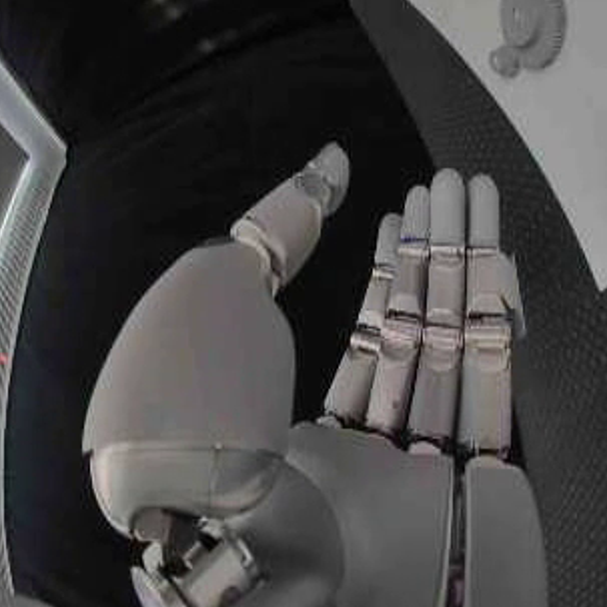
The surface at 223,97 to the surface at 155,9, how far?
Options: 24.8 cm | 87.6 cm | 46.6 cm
46.6 cm
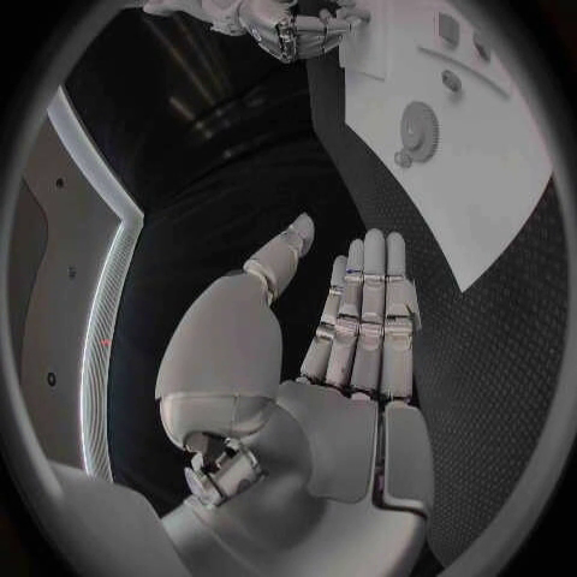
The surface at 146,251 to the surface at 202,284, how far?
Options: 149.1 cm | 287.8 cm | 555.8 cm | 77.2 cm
77.2 cm
